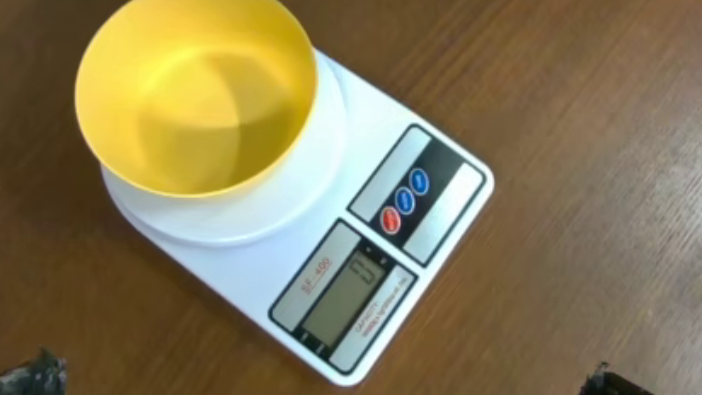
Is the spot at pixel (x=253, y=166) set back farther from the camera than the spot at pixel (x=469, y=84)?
No.

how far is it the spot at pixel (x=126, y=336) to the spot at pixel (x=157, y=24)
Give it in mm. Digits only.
177

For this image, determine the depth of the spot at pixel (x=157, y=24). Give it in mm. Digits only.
297

